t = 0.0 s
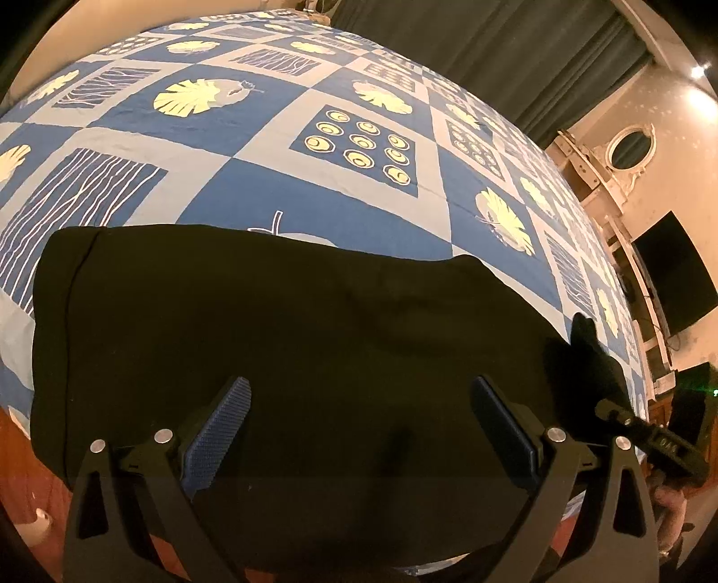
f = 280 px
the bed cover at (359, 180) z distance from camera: 251 mm
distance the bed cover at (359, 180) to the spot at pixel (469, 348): 183 mm
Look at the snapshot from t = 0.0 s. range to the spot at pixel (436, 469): 120 mm
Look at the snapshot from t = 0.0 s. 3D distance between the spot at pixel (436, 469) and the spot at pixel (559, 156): 3195 mm
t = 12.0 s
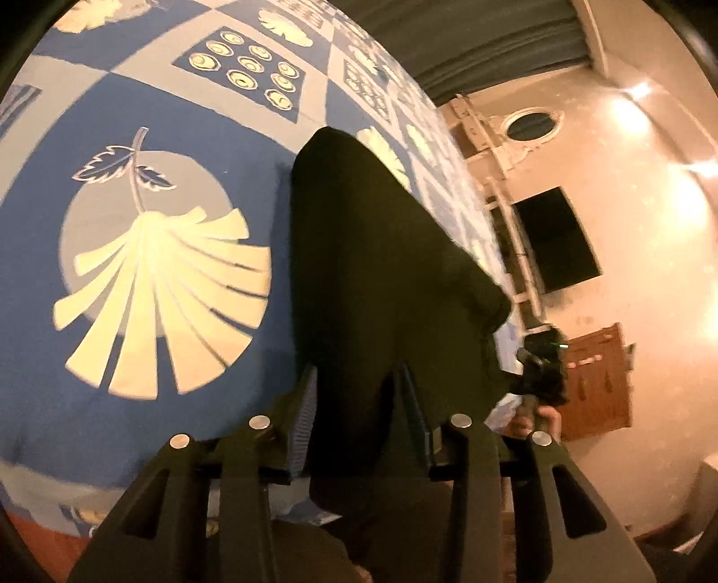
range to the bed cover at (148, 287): 102 mm
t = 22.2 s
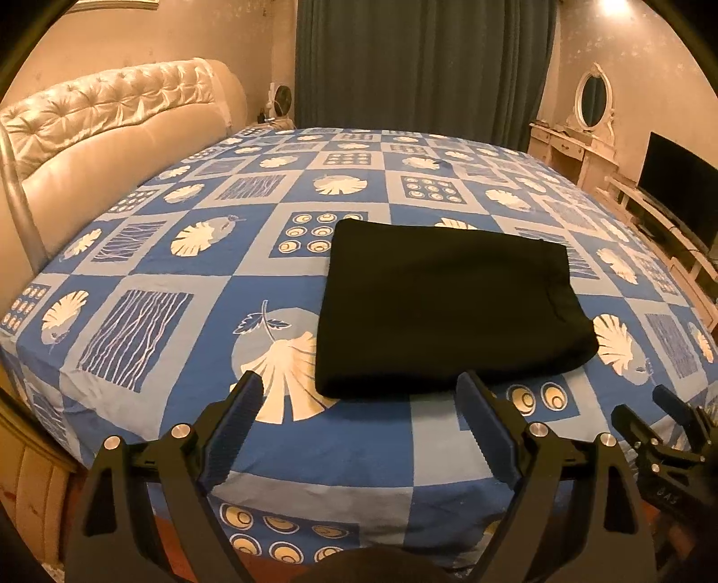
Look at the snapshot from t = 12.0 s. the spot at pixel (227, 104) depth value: 169 mm
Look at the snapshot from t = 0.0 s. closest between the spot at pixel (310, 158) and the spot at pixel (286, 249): the spot at pixel (286, 249)
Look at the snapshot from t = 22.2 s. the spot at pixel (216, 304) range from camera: 305 mm
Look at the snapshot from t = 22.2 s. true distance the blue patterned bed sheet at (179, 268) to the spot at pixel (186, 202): 322 mm
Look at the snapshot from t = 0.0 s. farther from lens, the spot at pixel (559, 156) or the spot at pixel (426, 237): the spot at pixel (559, 156)
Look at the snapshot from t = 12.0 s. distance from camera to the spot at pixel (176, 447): 60 mm
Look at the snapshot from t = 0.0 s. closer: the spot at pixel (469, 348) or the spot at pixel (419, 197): the spot at pixel (469, 348)
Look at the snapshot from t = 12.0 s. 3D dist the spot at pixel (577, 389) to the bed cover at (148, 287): 1871 mm
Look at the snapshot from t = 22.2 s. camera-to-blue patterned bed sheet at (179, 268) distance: 361 mm
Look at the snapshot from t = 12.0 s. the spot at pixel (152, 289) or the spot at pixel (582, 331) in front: the spot at pixel (152, 289)
